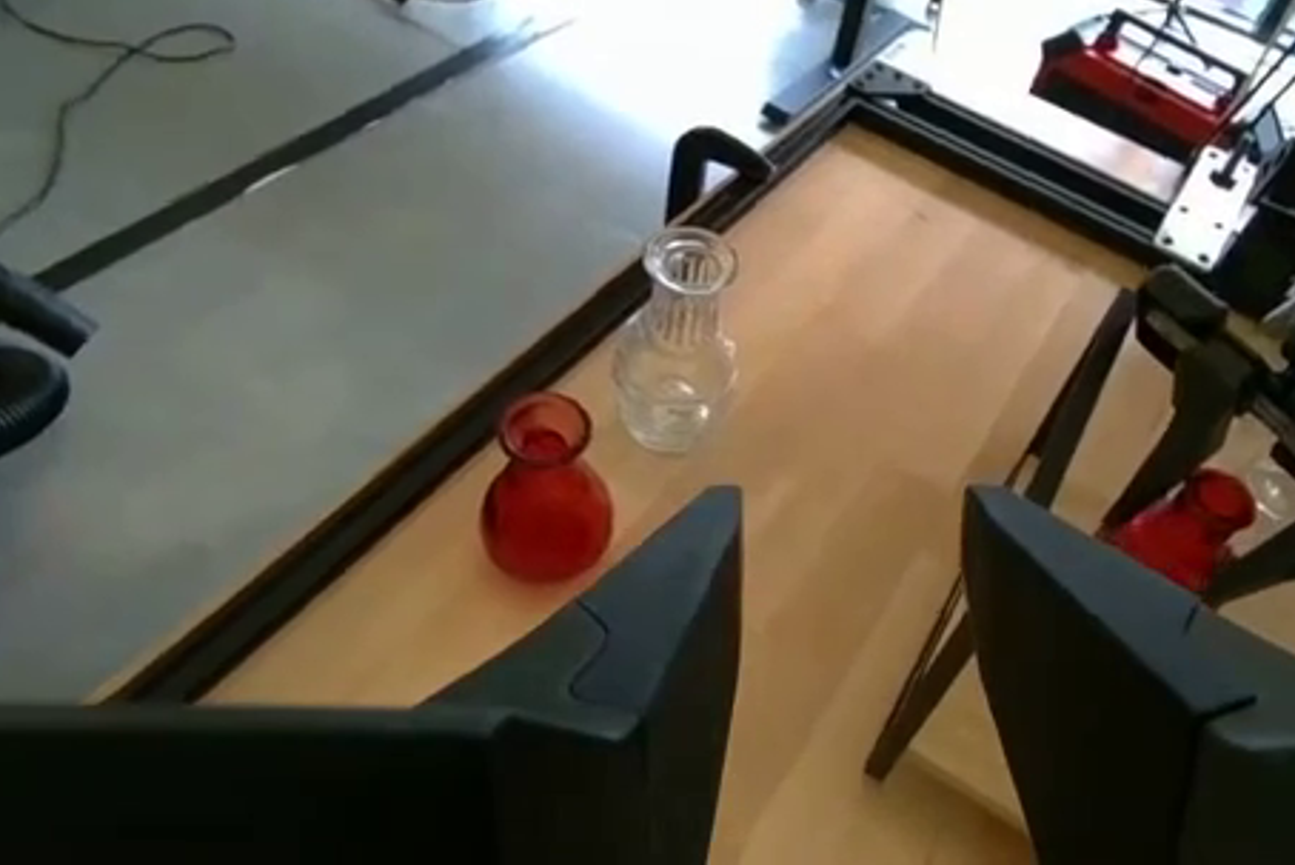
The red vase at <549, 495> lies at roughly 453 millimeters from the camera.
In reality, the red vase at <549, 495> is 58 millimeters wide.
